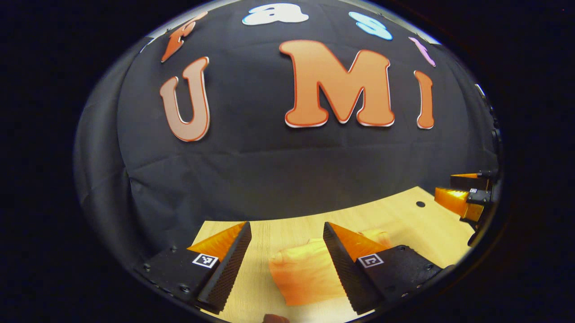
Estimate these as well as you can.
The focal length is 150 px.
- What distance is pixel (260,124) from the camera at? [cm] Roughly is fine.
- Roughly 39 cm
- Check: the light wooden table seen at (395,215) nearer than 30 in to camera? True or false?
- True
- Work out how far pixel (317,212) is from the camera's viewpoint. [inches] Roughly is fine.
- Roughly 22 in
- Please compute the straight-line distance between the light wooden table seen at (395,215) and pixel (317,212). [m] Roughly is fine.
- Roughly 0.34 m
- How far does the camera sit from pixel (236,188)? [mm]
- Roughly 469 mm
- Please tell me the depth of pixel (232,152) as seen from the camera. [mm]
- Roughly 416 mm
